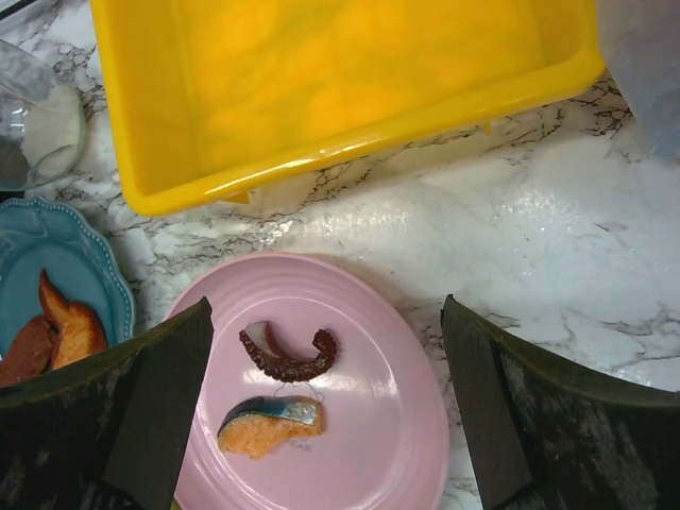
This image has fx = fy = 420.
the spot at (304, 309) depth value ... 263 mm
true distance the spot at (115, 213) to the spot at (38, 184) ... 57 mm
distance the spot at (536, 295) to the spot at (304, 309) ... 135 mm
